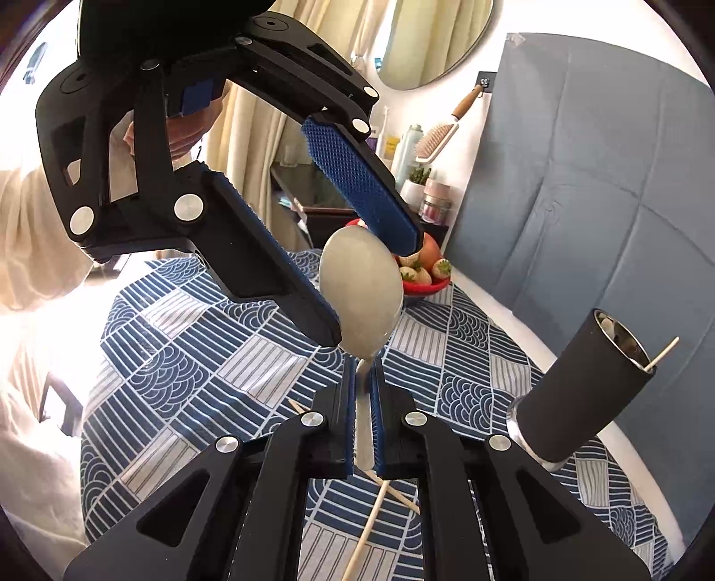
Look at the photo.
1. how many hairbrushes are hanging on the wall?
there is one hairbrush hanging on the wall.
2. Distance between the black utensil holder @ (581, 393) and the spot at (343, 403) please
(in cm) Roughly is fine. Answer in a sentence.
The estimated distance from the spot at (343, 403) to the black utensil holder @ (581, 393) is 24 centimetres.
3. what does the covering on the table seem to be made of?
printed fabric
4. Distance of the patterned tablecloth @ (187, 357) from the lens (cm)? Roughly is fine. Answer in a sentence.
The distance from the camera to the patterned tablecloth @ (187, 357) comes out to 25 centimetres.
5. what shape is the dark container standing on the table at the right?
a cylinder with an open top
